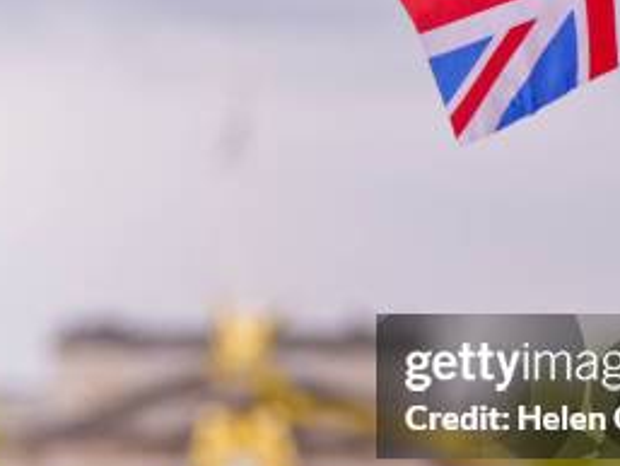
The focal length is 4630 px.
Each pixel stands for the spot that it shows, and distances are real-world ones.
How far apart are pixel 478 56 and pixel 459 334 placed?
1101 millimetres

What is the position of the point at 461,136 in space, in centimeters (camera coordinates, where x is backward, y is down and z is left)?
(-741, -15, -24)

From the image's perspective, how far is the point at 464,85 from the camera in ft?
24.5

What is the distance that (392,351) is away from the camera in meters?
6.31

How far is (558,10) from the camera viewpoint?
756cm

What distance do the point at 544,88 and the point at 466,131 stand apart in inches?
6.3

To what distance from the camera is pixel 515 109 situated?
7.47m

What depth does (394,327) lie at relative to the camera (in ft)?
20.8

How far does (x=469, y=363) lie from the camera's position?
21.2 ft

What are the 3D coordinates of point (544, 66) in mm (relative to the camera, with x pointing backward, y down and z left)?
(-7501, -269, -379)

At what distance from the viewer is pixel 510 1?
24.9ft

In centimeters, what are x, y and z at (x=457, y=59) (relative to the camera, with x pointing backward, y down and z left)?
(-750, -28, -24)

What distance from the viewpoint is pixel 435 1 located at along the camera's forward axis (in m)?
7.57

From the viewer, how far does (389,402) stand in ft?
20.8
